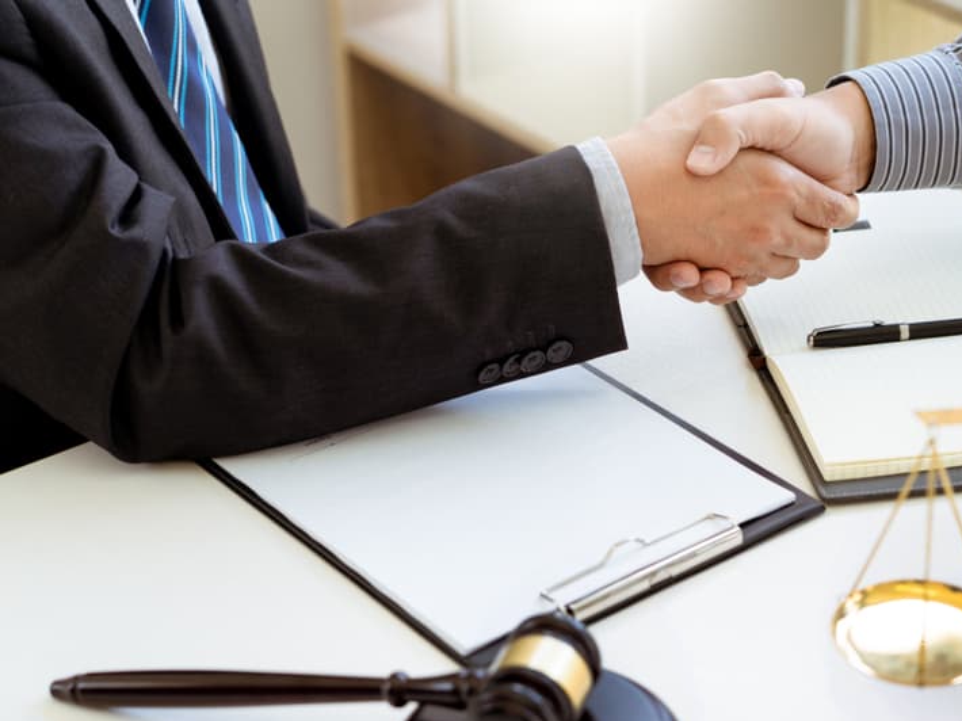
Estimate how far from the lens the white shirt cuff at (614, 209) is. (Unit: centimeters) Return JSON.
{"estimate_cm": 132.0}

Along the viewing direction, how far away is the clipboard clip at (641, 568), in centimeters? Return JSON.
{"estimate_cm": 114.6}

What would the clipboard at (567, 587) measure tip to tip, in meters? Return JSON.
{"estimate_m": 0.324}

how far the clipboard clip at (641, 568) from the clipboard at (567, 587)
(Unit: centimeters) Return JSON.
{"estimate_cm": 4.0}

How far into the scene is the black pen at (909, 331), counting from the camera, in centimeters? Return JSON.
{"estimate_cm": 134.9}

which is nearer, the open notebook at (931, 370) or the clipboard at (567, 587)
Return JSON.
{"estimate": "clipboard"}

